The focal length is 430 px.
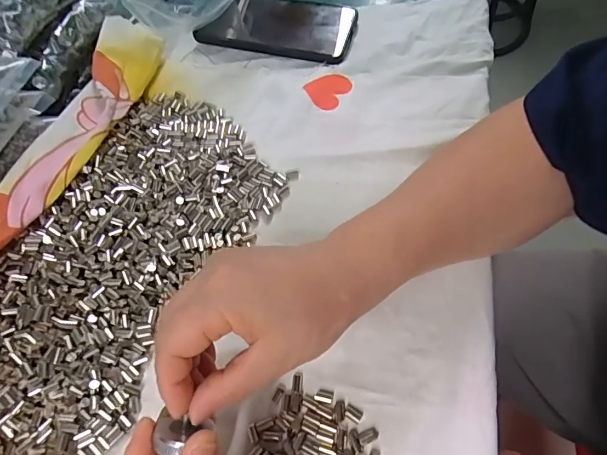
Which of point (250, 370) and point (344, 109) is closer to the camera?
point (250, 370)

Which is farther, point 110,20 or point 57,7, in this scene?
point 110,20

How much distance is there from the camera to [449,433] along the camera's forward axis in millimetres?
253

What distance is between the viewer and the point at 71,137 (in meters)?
0.37

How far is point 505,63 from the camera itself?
1.51 meters

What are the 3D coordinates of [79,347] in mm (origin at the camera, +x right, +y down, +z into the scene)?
(-152, 82, 296)

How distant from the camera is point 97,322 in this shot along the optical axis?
30.7 centimetres

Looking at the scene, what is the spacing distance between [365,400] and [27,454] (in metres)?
0.21

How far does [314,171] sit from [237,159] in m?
0.07

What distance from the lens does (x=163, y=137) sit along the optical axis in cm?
38.7

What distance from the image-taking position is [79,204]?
1.119 ft

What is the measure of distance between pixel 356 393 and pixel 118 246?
205mm

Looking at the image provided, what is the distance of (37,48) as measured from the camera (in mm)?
396

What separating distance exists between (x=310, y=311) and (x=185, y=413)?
0.08 m

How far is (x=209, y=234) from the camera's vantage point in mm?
334

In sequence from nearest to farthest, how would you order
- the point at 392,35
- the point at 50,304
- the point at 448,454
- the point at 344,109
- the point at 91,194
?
the point at 448,454
the point at 50,304
the point at 91,194
the point at 344,109
the point at 392,35

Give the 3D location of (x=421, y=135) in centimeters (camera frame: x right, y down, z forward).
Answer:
(10.1, -7.9, 36.2)

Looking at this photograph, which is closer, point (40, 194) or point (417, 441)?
point (417, 441)

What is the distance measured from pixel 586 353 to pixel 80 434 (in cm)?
43.2

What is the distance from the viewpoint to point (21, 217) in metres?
0.32

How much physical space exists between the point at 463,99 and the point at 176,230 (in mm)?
273

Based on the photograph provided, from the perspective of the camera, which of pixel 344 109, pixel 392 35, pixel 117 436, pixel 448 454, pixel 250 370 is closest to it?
pixel 250 370

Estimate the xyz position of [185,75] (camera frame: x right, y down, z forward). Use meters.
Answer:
(-0.121, -0.156, 0.442)
